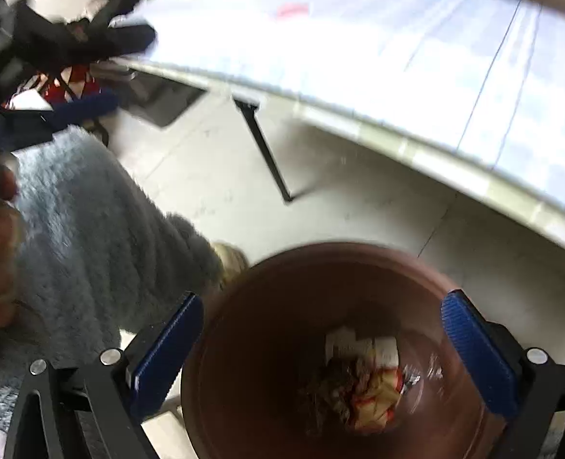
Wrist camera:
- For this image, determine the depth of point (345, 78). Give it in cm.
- ~12.9 centimeters.
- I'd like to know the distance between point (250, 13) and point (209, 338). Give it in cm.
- ~27.0 centimeters.
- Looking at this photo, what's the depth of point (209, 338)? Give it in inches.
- ~9.9 inches.
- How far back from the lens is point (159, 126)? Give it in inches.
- ~40.3 inches.
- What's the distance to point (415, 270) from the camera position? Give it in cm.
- ~21.7 centimeters.
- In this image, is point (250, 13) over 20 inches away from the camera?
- No.
